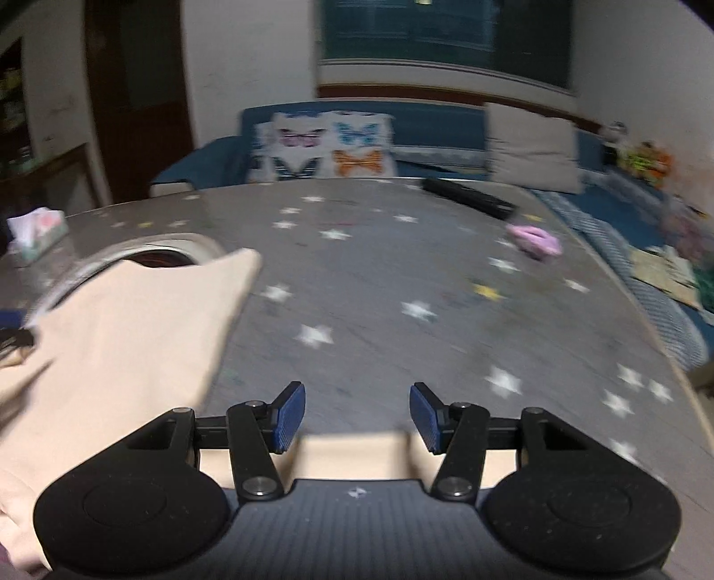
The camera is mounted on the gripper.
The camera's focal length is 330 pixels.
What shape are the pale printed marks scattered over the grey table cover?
They are shaped like five-pointed stars.
Give the depth of the bare star-print cover at (x=402, y=290) relative to the camera. A rough figure will do.
Looks like 30 cm.
camera to the surface at (x=389, y=33) distance pls
A rough figure will do.
Maybe 179 cm.
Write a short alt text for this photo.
A black gripper reaches over a grey table with cream cloth on it, with a blue sofa in the background.
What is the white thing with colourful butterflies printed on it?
A cushion on the sofa
